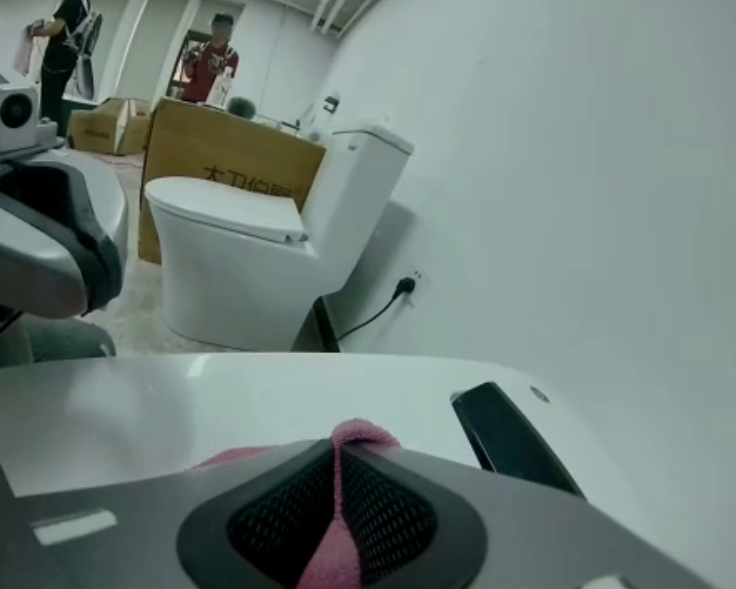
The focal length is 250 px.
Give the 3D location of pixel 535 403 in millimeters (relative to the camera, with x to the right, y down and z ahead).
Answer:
(142, 88, 182)

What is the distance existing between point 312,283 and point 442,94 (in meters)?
0.715

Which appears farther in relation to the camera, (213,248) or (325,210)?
(325,210)

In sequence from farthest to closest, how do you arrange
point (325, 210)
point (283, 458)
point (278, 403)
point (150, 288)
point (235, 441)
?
point (150, 288) > point (325, 210) > point (278, 403) > point (235, 441) > point (283, 458)

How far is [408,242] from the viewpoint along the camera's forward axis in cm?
67.4

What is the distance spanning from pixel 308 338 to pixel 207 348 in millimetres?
372

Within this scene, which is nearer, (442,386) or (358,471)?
(358,471)

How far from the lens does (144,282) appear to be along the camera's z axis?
74.7 cm

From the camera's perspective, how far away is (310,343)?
0.910 metres

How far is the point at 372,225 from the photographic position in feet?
2.055

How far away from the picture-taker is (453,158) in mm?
589

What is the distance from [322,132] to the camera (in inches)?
34.02

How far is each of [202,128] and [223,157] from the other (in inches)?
4.97

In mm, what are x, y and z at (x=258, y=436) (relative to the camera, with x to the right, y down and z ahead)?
(-53, 71, 106)

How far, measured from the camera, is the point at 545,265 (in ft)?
1.204

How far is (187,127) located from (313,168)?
0.476 m

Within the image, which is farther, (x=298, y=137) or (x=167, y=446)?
(x=298, y=137)

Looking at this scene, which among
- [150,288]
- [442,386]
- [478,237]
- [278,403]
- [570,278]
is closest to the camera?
[278,403]

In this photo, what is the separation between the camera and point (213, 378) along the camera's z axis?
0.123m

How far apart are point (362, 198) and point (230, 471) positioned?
593 millimetres

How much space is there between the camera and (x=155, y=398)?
0.319ft

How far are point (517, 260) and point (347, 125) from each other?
55.3 cm

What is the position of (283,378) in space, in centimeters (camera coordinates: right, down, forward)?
(-5.1, 5.1, 14.2)
